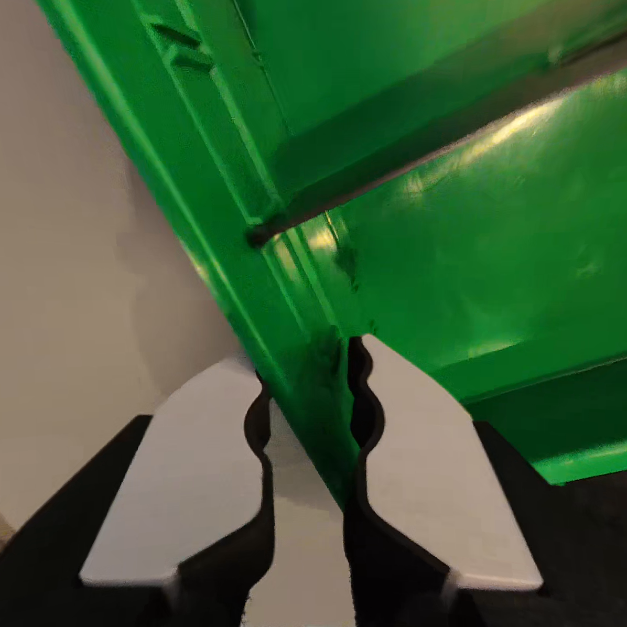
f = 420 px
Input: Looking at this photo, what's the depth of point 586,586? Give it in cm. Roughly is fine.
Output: 6 centimeters
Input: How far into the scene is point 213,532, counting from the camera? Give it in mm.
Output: 64 millimeters
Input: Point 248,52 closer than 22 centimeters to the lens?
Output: Yes
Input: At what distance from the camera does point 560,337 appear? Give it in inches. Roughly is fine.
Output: 8 inches
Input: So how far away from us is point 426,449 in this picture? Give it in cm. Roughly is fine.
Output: 8 centimeters
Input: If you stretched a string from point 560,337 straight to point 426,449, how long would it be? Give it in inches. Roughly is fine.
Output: 6 inches
